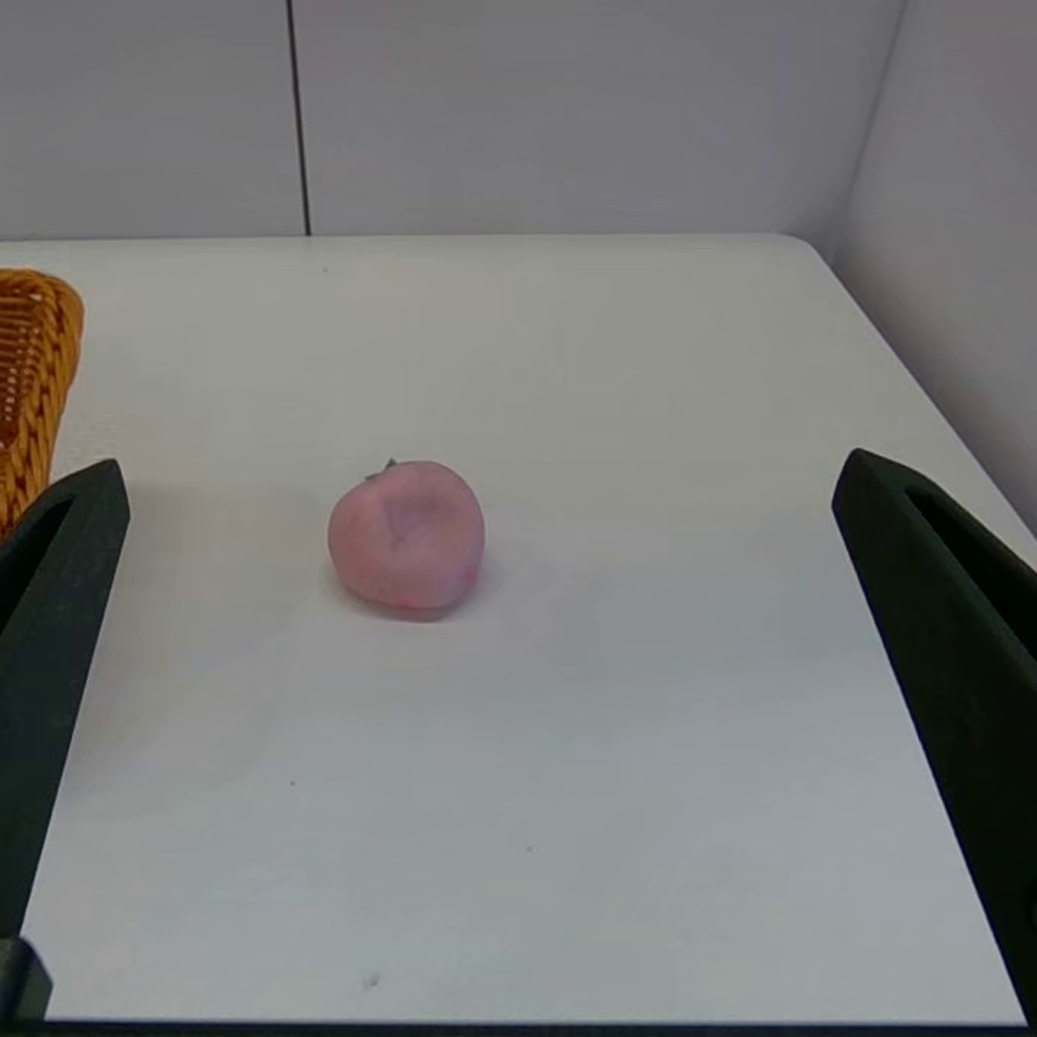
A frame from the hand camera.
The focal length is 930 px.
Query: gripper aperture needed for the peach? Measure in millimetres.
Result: 60 mm
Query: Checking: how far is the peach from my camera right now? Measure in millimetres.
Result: 353 mm
